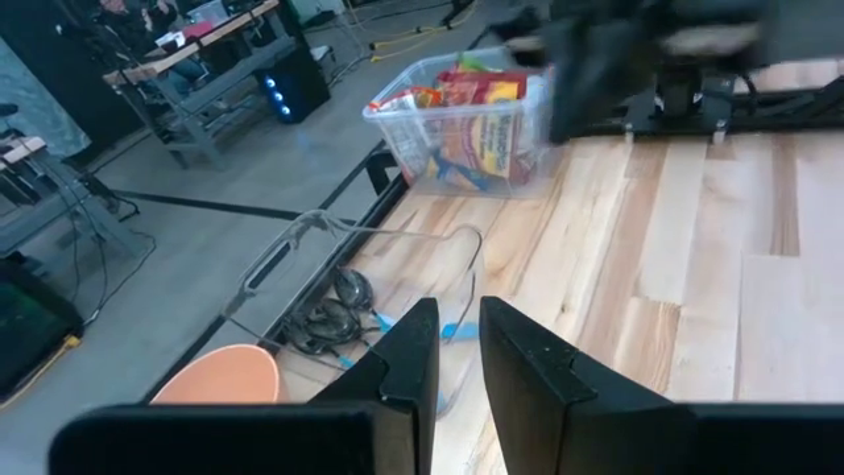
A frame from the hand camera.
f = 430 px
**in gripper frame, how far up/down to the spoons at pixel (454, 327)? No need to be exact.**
Move the gripper 19 cm down.

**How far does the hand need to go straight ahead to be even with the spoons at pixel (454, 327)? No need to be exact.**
Estimated 30 cm.

